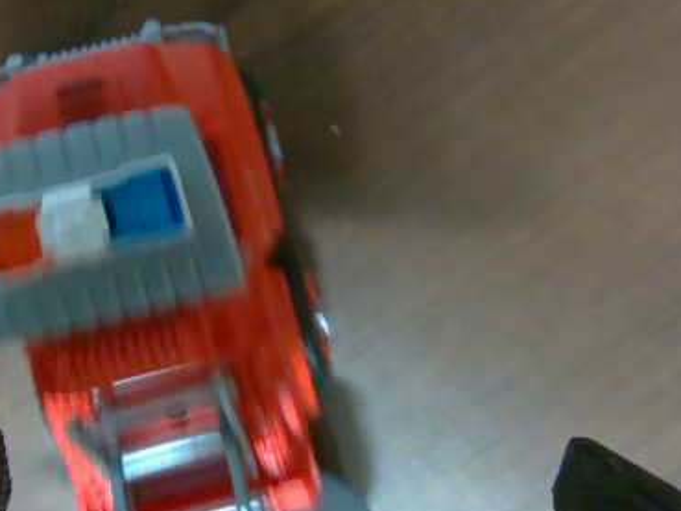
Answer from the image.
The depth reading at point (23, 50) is 14 centimeters.
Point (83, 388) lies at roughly 9 centimeters from the camera.
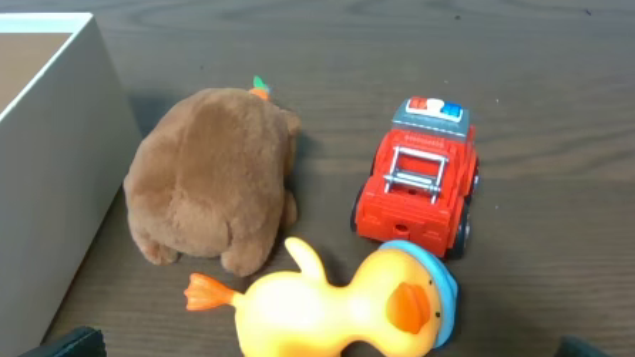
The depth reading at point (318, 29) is 47 centimeters.
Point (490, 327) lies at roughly 24 centimeters from the camera.
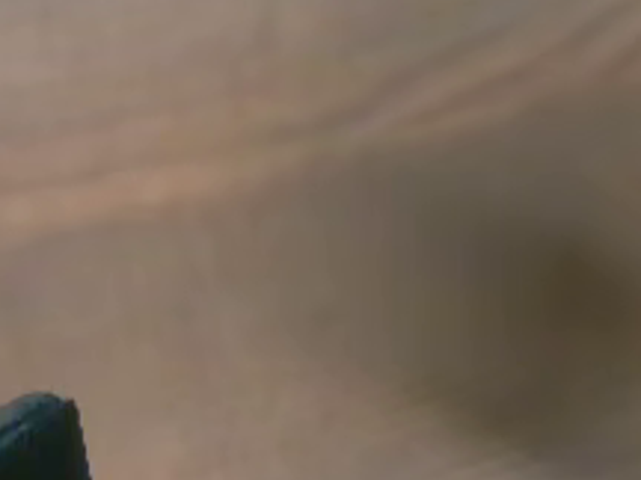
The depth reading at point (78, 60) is 45 centimeters.
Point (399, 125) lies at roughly 40 centimeters from the camera.
